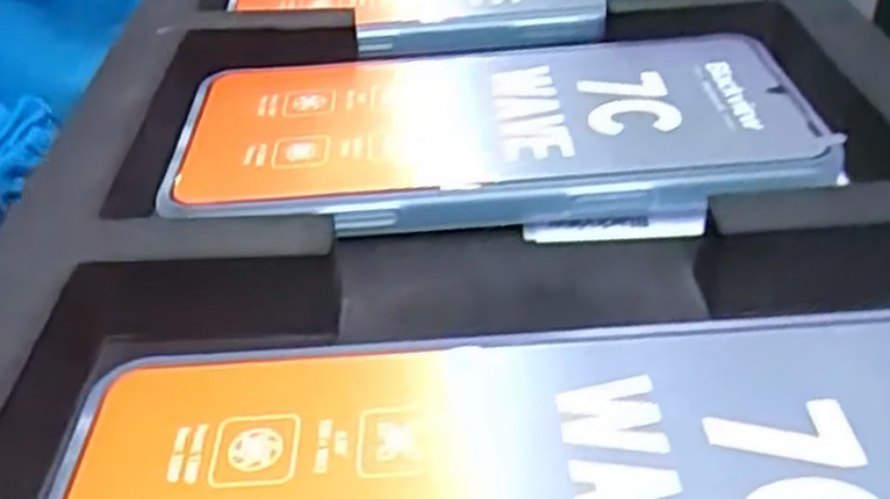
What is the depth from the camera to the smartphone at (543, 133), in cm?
24.5
